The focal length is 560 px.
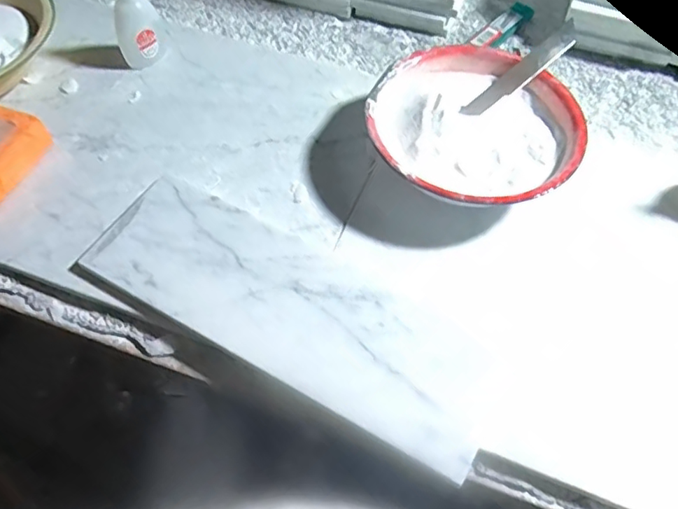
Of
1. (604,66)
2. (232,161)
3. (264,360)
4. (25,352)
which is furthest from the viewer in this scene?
(25,352)

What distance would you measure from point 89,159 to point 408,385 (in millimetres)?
325

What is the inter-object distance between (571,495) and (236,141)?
366 mm

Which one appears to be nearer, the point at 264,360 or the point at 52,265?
the point at 264,360

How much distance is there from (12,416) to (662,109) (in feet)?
3.940

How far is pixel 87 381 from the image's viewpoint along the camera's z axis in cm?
115.4

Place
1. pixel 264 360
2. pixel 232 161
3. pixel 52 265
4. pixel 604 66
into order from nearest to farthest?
pixel 264 360 < pixel 52 265 < pixel 232 161 < pixel 604 66

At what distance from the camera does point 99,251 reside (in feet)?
1.348

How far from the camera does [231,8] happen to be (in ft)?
2.000

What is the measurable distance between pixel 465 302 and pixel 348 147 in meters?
0.172

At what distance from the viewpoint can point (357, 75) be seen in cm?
54.7

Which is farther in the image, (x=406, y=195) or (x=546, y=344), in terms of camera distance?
(x=406, y=195)

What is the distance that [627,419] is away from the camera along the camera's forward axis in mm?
362

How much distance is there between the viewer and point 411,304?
15.46 inches

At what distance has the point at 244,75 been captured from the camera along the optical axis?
0.534 metres

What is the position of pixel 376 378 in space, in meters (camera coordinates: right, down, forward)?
(0.024, 0.081, 0.362)

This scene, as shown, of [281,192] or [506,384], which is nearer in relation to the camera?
[506,384]

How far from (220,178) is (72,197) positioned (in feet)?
0.389

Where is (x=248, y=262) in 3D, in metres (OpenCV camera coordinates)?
(-0.066, 0.006, 0.408)

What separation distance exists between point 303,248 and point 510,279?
0.157 meters

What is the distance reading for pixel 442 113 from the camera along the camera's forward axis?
0.438 m

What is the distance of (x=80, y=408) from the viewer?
1.136 m

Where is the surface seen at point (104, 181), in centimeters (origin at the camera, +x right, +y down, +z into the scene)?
(-19.1, -5.9, 45.7)
